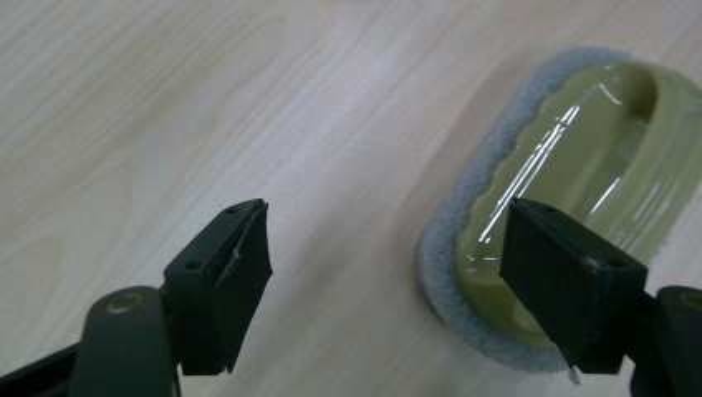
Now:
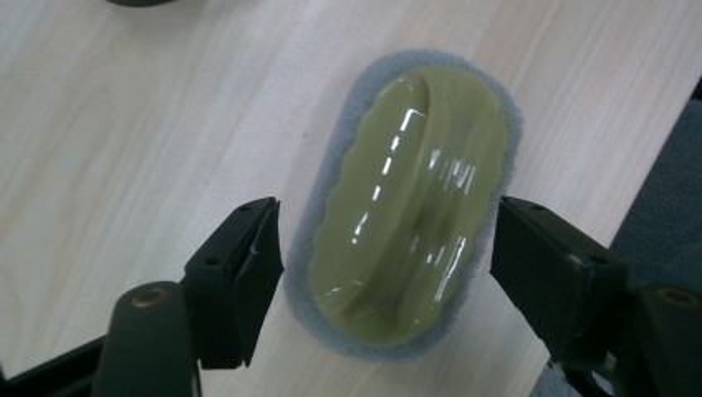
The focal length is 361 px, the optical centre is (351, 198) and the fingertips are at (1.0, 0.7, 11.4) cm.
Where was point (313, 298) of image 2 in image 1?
[458, 269]
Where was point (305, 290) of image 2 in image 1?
[448, 260]
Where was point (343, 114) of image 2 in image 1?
[524, 93]
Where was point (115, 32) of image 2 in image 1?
out of view
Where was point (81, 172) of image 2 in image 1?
[233, 91]
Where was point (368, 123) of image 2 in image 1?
[553, 104]
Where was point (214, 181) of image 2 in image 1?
[359, 134]
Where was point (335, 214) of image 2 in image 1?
[506, 184]
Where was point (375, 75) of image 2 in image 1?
[564, 62]
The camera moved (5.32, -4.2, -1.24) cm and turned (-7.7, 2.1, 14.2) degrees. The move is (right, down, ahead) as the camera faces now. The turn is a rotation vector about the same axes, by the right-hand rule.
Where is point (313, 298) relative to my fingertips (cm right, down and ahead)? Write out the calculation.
Match in image 1: (458, 269)
Lens distortion: small
With the camera's turn undone = (458, 269) rotated by (7.7, -2.1, -14.2) degrees = (451, 194)
Parallax in x = 451 - 313 = 138 px
Pixels from centre = 451 - 351 = 100 px
Depth = (focal length * move right - pixels from centre * move ahead) / parallax = (361 * 5.32 - 100 * (-1.24)) / 138 = (1920.52 - (-124)) / 138 = 2044.52 / 138 = 14.8 cm
Right of the camera = (x - centre x) * depth / focal length = (313 - 351) * 14.8 / 361 = -1.6 cm
Down from the camera = (y - centre y) * depth / focal length = (298 - 198) * 14.8 / 361 = 4.1 cm
From the fingertips = (right, down, depth) - fingertips = (-1.6, 4.1, 14.8) - (1.0, 0.7, 11.4) = (-2.6, 3.4, 3.4) cm
If I closed now, would that point be between the fingertips? no
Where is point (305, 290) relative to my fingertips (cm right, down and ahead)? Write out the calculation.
Match in image 1: (448, 260)
Lens distortion: small
With the camera's turn undone = (448, 260) rotated by (7.7, -2.1, -14.2) degrees = (439, 188)
Parallax in x = 439 - 305 = 134 px
Pixels from centre = 439 - 351 = 88 px
Depth = (focal length * move right - pixels from centre * move ahead) / parallax = (361 * 5.32 - 88 * (-1.24)) / 134 = (1920.52 - (-109.12)) / 134 = 2029.64 / 134 = 15.1 cm
Right of the camera = (x - centre x) * depth / focal length = (305 - 351) * 15.1 / 361 = -1.9 cm
Down from the camera = (y - centre y) * depth / focal length = (290 - 198) * 15.1 / 361 = 3.8 cm
From the fingertips = (right, down, depth) - fingertips = (-1.9, 3.8, 15.1) - (1.0, 0.7, 11.4) = (-2.9, 3.1, 3.7) cm
If I closed now, would that point be between the fingertips? no
